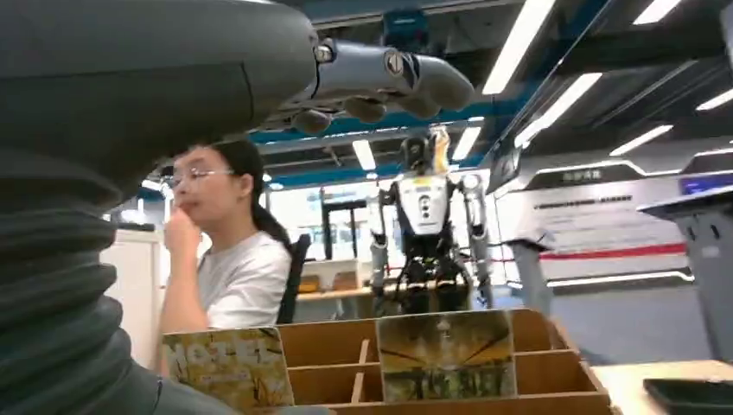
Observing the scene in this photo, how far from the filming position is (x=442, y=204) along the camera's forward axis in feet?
6.385

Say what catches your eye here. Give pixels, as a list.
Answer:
- box (484, 402)

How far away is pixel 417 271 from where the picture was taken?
6.614ft
